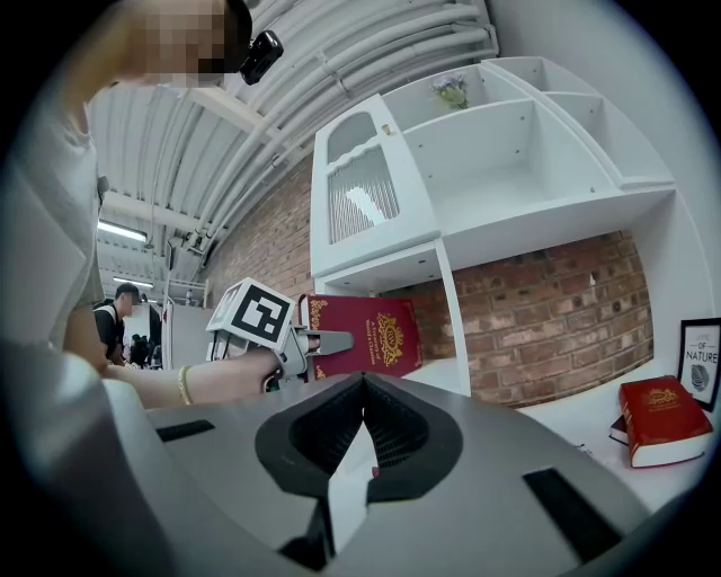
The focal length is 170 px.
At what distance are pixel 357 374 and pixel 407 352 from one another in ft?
0.974

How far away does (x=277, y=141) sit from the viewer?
966 millimetres

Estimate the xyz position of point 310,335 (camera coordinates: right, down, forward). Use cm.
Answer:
(-7.1, 6.2, 21.6)

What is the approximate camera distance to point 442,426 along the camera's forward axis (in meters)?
0.050

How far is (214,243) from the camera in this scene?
2.208m

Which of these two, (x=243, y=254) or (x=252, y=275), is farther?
(x=243, y=254)

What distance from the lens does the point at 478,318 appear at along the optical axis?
467 millimetres

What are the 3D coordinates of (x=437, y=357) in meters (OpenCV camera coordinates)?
(0.242, 0.229, 0.513)

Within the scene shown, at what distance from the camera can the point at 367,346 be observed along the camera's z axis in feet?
0.978

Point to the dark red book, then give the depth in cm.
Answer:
(377, 335), 32.2 cm

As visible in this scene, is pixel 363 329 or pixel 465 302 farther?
pixel 465 302

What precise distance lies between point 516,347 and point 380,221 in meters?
0.528

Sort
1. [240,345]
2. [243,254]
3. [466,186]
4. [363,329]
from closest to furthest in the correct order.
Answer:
[240,345] < [363,329] < [466,186] < [243,254]

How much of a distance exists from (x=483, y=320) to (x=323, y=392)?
21.45 inches

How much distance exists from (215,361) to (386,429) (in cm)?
19.8

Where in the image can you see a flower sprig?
(451, 91)

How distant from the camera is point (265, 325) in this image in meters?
0.165

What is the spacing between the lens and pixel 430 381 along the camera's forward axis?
28.7 cm

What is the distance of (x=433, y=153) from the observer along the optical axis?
401mm
